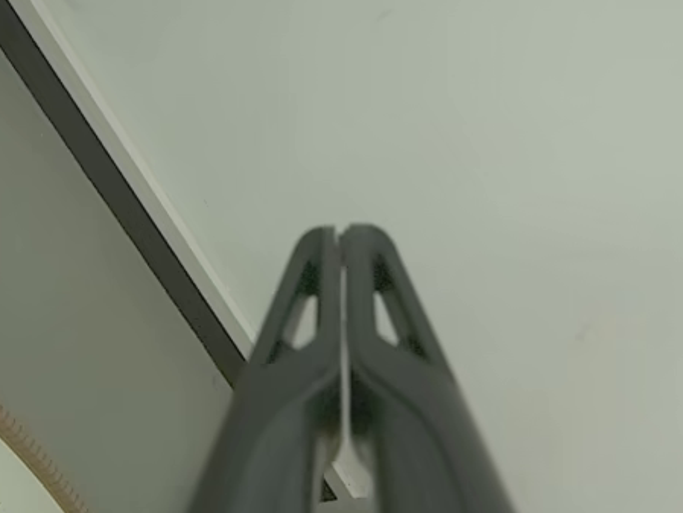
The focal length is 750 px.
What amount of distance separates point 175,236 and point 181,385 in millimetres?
175

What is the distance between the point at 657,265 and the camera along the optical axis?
77.2 centimetres

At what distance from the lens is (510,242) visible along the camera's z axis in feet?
2.557

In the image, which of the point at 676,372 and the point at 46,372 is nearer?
the point at 46,372

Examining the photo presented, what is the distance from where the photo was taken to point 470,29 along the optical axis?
655 mm

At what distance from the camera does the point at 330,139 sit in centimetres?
73.7

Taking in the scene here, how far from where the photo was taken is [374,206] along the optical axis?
775 millimetres

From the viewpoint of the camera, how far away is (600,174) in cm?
72.0

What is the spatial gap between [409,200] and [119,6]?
34.4 cm

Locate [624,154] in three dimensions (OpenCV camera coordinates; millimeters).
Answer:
(270, -98, 705)

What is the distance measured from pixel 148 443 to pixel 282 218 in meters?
0.273

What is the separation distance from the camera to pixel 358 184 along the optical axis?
765 millimetres

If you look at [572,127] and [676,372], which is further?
[676,372]

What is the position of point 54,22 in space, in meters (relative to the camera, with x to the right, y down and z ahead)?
(-0.281, -0.229, 0.701)

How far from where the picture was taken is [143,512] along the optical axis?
29.88 inches

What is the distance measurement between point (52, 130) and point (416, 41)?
39.1 cm

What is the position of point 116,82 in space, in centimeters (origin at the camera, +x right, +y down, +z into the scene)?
(-22.8, -17.6, 73.4)

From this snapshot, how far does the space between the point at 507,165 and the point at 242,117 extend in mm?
267

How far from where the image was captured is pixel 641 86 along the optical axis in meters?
0.664

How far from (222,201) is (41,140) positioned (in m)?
0.197
